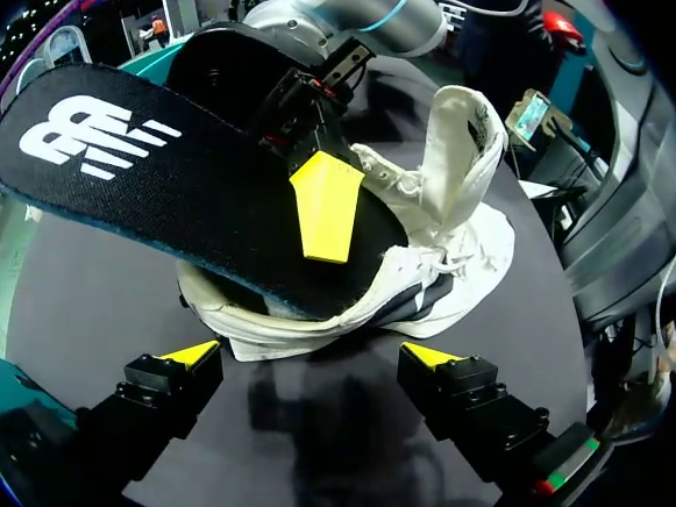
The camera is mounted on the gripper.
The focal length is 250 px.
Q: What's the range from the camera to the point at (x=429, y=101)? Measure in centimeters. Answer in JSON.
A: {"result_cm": 43.9}
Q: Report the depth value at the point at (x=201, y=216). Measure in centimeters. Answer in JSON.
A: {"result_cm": 6.7}
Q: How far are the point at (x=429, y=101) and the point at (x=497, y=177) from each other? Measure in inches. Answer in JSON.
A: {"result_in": 9.5}
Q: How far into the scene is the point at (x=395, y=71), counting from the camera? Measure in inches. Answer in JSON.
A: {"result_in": 21.0}
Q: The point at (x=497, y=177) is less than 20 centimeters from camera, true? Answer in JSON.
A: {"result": false}
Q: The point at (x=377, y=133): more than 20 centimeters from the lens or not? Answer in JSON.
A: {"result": true}
